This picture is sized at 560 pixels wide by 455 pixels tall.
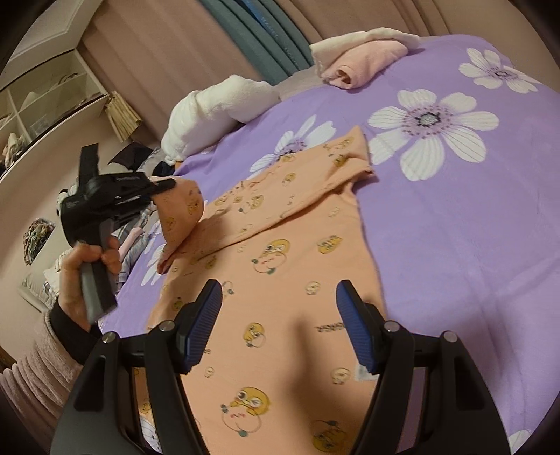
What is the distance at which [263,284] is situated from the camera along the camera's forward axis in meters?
0.217

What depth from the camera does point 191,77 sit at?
111.9 cm

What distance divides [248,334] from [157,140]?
1906mm

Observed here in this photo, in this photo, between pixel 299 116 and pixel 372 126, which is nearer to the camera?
pixel 372 126

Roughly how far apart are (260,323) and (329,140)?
0.336m

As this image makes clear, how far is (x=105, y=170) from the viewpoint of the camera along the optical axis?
112.3 centimetres

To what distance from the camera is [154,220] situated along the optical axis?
86.3 centimetres

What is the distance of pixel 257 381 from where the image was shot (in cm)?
14.2

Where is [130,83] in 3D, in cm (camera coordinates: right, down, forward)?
(-121.9, -117.7, 110.4)

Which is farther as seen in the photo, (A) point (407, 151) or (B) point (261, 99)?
(B) point (261, 99)

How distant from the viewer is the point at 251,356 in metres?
0.163

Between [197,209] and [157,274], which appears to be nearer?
[197,209]

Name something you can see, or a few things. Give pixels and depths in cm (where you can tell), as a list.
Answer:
- pink fuzzy sleeve (42, 368)
- peach shirt (280, 266): 22.1 cm

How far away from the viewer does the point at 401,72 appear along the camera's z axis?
12.92 inches

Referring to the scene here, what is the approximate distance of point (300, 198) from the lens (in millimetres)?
268

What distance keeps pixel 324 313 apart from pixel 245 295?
96mm

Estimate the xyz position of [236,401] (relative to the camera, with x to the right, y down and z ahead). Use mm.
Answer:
(-38, 147, 135)

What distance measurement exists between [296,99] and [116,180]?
1.652 feet
